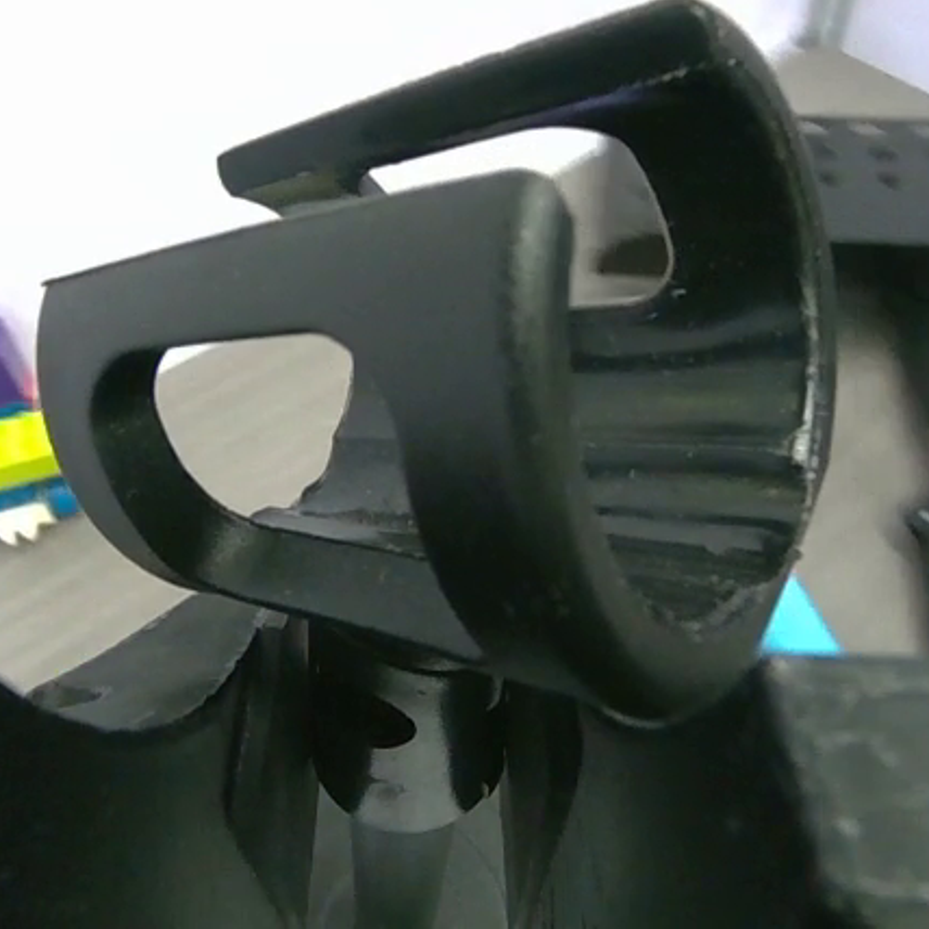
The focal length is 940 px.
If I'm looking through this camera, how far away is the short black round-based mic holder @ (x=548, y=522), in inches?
2.2
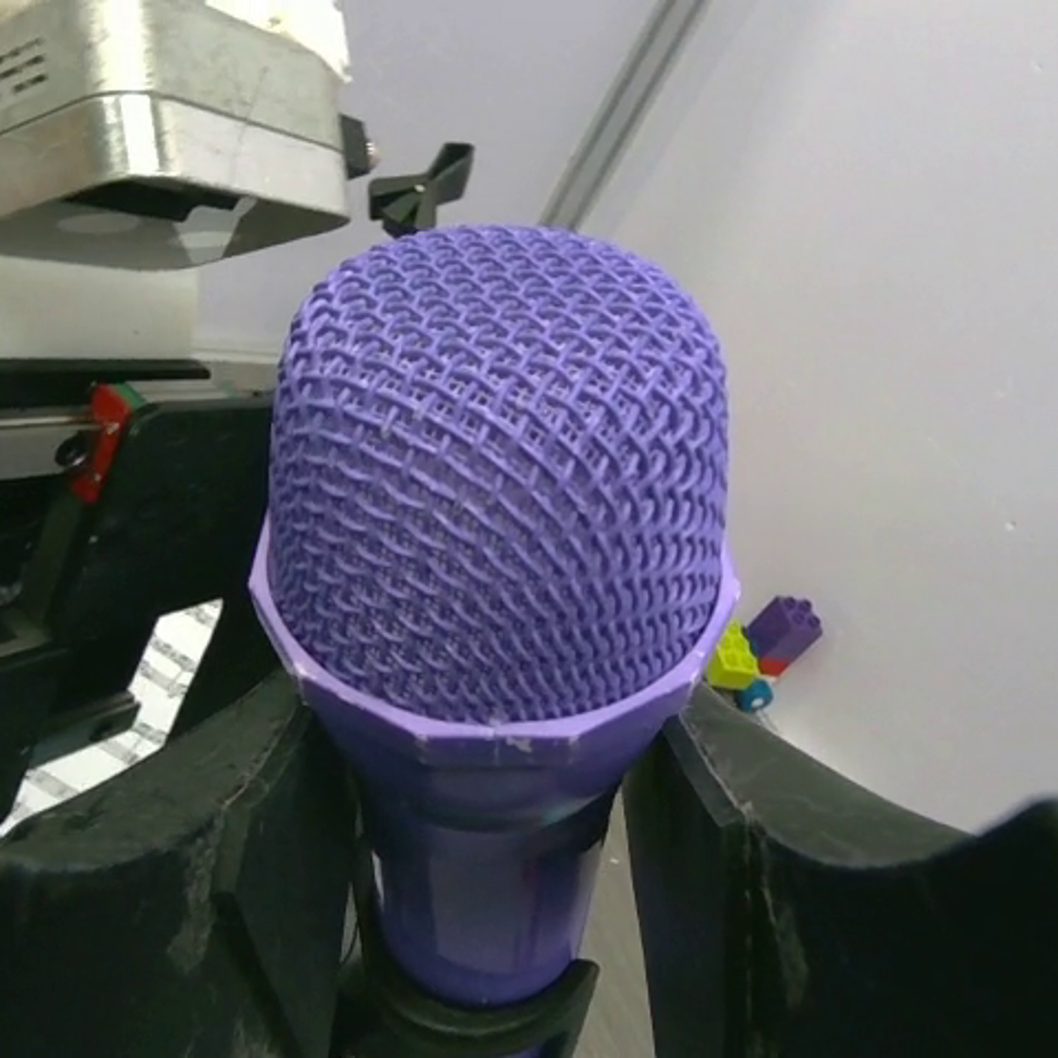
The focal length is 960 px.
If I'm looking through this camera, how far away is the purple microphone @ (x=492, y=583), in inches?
3.4
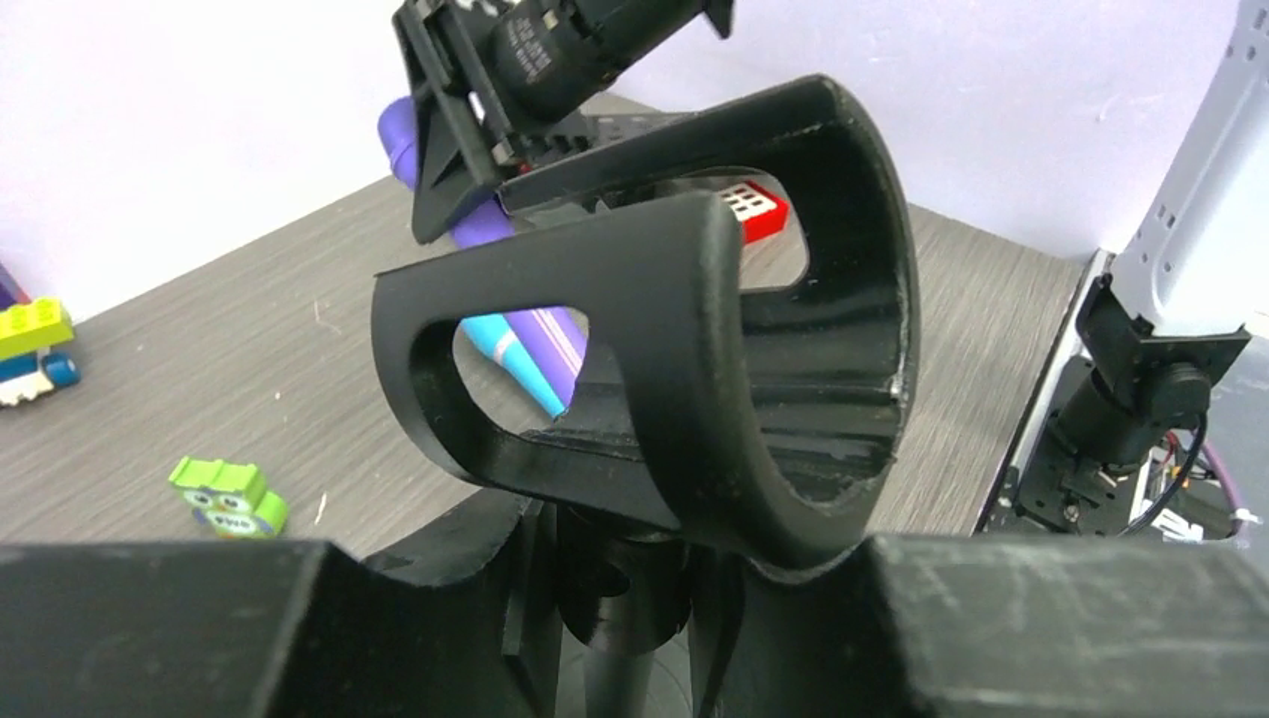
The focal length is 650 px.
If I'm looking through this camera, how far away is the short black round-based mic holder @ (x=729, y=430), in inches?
2.3
